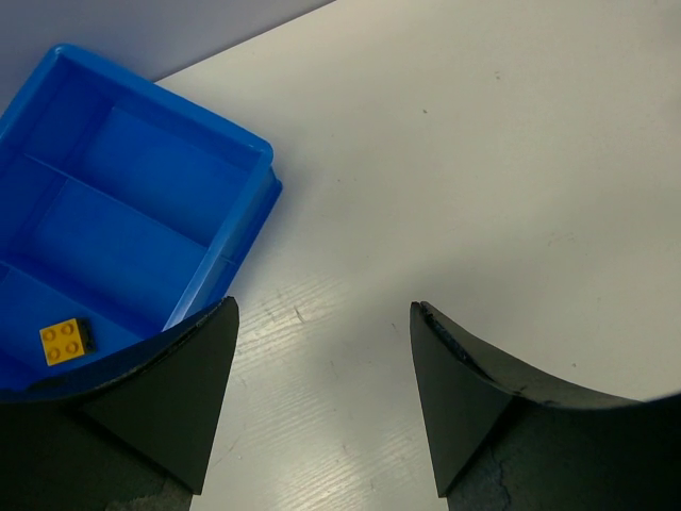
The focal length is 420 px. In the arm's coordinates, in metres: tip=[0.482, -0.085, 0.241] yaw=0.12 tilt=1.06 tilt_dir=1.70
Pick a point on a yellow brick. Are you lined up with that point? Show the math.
Yellow brick: pixel (64, 341)
Going straight down, the gripper lands at: (338, 323)
Offset right in the picture ≈ -0.229 m
Offset up in the picture ≈ -0.019 m
Picture right, in the arm's axes = (cos(yaw), sin(yaw)) = (cos(0.12), sin(0.12)) = (0.993, 0.120)
Picture up, in the arm's axes = (-sin(yaw), cos(yaw)) = (-0.120, 0.993)
Move = offset right * picture right + offset up * picture up = -0.229 * (0.993, 0.120) + (-0.019) * (-0.120, 0.993) = (-0.225, -0.046) m
Goal = tip + move = (0.482, -0.085) + (-0.225, -0.046) = (0.257, -0.131) m
Length of the move = sqrt((-0.225)^2 + (-0.046)^2) = 0.230 m
Lined up (within 0.02 m)? 0.230 >= 0.02, so no
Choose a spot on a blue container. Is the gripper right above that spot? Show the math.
Blue container: pixel (138, 202)
Going straight down, the gripper lands at: (338, 323)
Offset right in the picture ≈ -0.186 m
Offset up in the picture ≈ 0.107 m
Picture right, in the arm's axes = (cos(yaw), sin(yaw)) = (cos(0.12), sin(0.12)) = (0.993, 0.120)
Picture up, in the arm's axes = (-sin(yaw), cos(yaw)) = (-0.120, 0.993)
Move = offset right * picture right + offset up * picture up = -0.186 * (0.993, 0.120) + 0.107 * (-0.120, 0.993) = (-0.198, 0.084) m
Goal = tip + move = (0.482, -0.085) + (-0.198, 0.084) = (0.284, -0.001) m
Length of the move = sqrt((-0.198)^2 + 0.084^2) = 0.215 m
Lined up (within 0.02 m)? 0.215 >= 0.02, so no
